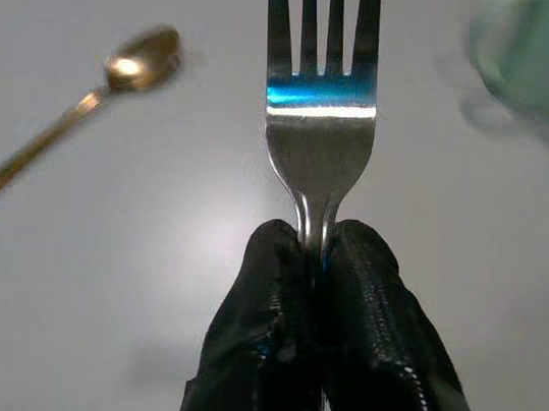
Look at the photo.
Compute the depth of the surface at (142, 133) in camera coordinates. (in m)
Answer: About 0.238 meters.
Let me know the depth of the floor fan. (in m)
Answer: Not in this picture.
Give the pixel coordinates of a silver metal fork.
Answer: (321, 91)
